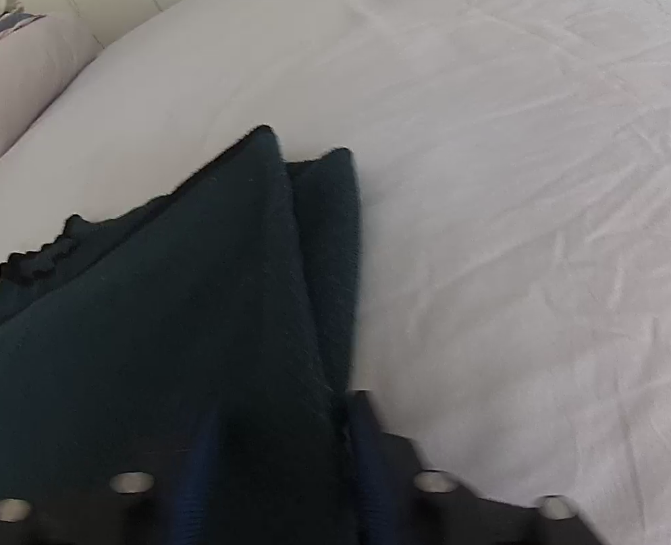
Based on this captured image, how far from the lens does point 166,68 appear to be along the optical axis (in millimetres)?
585

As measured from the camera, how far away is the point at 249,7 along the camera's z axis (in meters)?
0.63

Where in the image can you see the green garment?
(133, 348)

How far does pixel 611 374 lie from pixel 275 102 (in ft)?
1.01

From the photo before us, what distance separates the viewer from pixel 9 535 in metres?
0.05

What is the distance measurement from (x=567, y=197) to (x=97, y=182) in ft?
1.48

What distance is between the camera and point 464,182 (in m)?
0.18

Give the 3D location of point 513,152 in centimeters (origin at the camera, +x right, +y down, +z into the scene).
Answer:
(8.7, -5.9, 18.5)

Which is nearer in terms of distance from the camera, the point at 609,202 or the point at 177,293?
the point at 609,202

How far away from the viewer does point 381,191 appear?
7.97 inches

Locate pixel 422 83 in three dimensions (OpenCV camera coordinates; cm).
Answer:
(6.0, -12.7, 25.6)

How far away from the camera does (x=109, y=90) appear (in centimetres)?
66.0

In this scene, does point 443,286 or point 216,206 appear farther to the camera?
point 216,206

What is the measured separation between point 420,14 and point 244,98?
0.628 ft

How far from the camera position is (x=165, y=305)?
19.3cm

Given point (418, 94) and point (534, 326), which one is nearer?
point (534, 326)

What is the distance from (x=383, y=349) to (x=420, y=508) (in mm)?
83

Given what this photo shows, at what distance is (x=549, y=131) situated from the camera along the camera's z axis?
0.18 m
